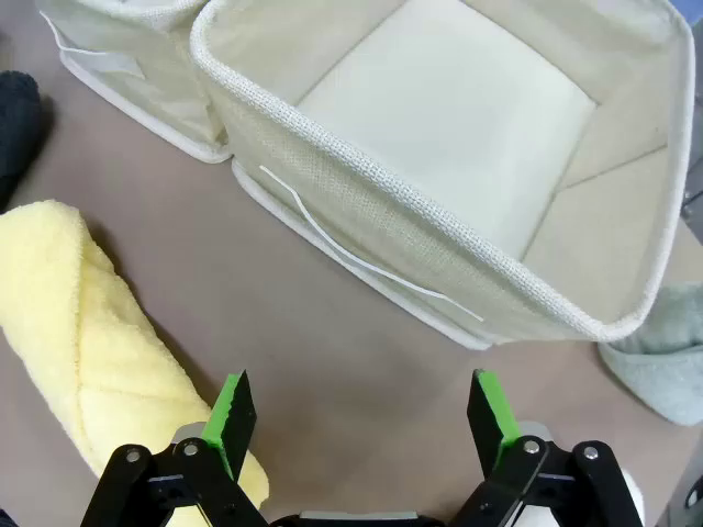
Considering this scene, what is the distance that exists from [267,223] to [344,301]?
72 millimetres

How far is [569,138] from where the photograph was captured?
0.30m

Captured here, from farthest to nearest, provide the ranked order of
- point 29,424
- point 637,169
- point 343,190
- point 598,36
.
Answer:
point 598,36 → point 29,424 → point 637,169 → point 343,190

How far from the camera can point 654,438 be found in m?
0.27

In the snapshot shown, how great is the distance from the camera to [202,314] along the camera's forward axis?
0.797ft

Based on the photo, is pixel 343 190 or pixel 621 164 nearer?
pixel 343 190

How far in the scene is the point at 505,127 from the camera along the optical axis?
0.29 metres

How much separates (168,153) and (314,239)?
0.411ft

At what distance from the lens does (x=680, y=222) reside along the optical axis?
0.32 m

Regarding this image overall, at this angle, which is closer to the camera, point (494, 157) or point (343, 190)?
point (343, 190)

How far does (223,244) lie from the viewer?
0.825ft

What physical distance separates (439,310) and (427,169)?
0.11m

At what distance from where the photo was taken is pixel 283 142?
0.463ft

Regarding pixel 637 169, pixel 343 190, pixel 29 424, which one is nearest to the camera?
pixel 343 190

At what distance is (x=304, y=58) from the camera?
8.99 inches

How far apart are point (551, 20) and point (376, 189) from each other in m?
0.29

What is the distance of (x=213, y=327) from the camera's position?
24.3 cm

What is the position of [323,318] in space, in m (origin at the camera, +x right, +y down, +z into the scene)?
(-0.018, 0.029, 0.253)

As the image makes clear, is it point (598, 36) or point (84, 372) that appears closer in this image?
point (84, 372)

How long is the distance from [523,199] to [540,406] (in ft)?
0.52

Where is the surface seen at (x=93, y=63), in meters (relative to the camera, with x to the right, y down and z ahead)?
(-0.179, -0.145, 0.206)

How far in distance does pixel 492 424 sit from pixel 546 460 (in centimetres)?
2.1

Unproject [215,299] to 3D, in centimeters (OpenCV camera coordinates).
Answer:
(-8.8, 1.7, 24.6)
